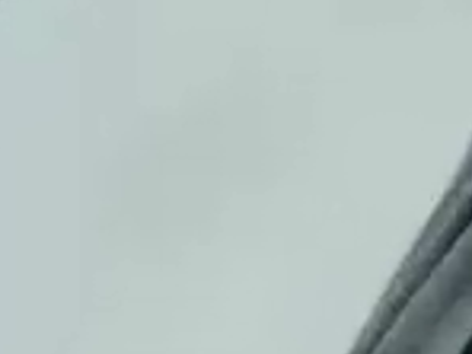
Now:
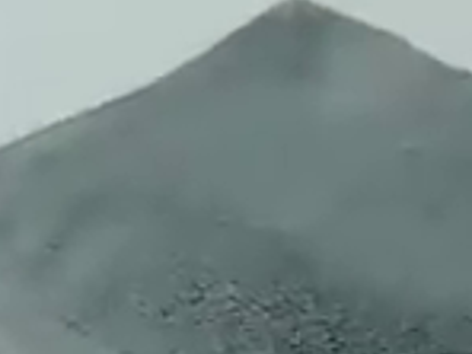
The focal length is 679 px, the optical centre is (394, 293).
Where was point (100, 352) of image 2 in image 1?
out of view
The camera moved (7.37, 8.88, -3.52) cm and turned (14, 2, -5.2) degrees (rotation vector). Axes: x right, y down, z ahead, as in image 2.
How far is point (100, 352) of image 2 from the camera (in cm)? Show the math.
Match in image 1: out of view, so can't triangulate
Depth ≈ 12.2 cm
